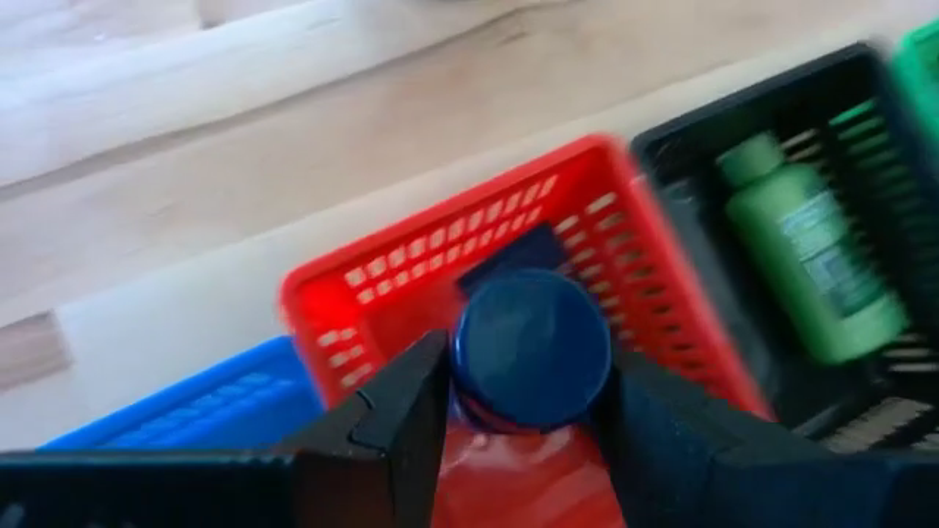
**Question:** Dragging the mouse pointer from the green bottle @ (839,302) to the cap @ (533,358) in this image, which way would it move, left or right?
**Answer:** left

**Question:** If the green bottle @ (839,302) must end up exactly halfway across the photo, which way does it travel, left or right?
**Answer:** left

